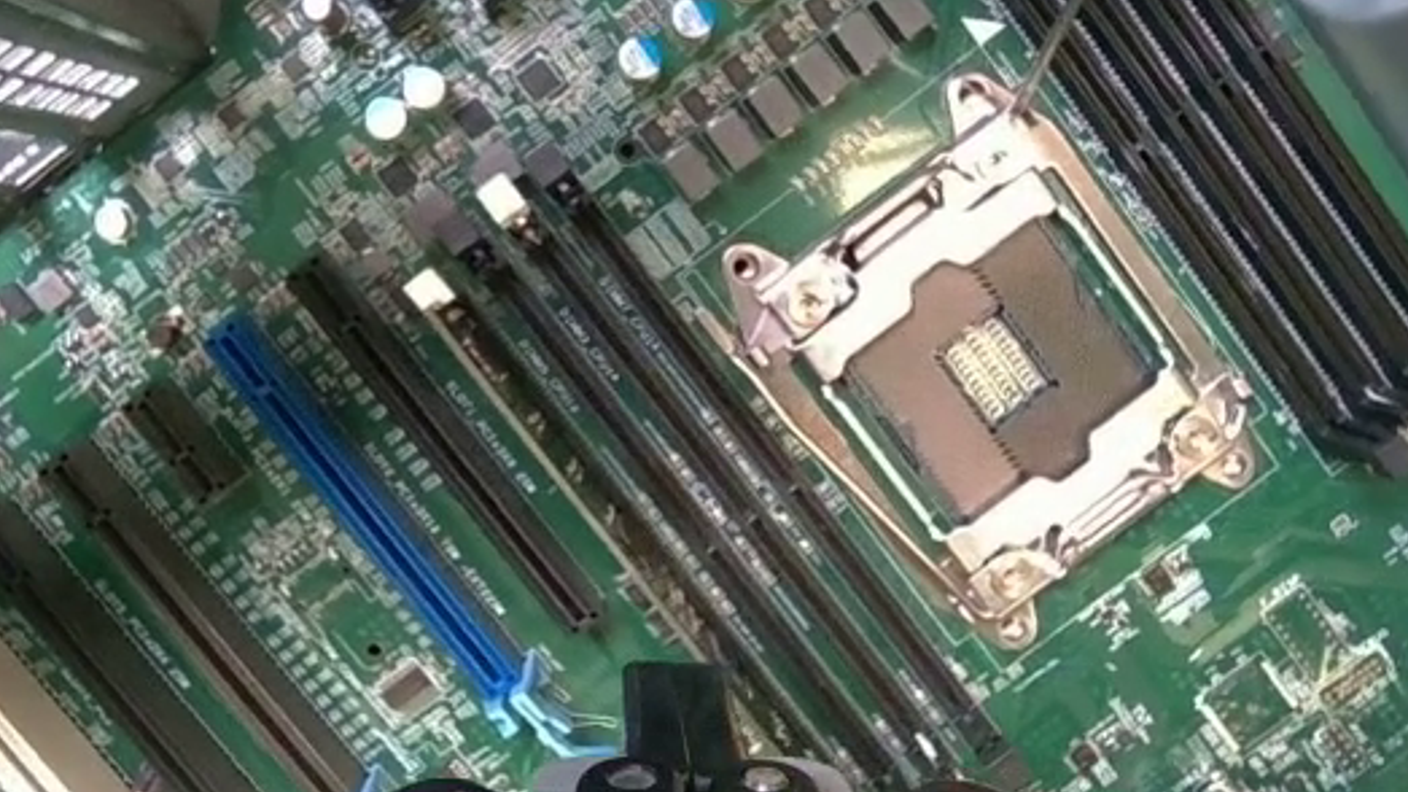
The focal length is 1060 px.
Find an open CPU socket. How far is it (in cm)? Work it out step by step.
Position in the image: (986, 354)
Endpoints: (874, 209), (1109, 534)
Apparent span = sqrt((1109 - 874)^2 + (534 - 209)^2) = 401 px
Physical span: about 8.2 cm
Distance from the camera = focal length * physical span / apparent span = 1060 * 8.2 / 401 = 21.7 cm
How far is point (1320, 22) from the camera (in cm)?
21.0
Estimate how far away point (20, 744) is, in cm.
20.2
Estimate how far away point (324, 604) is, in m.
0.22
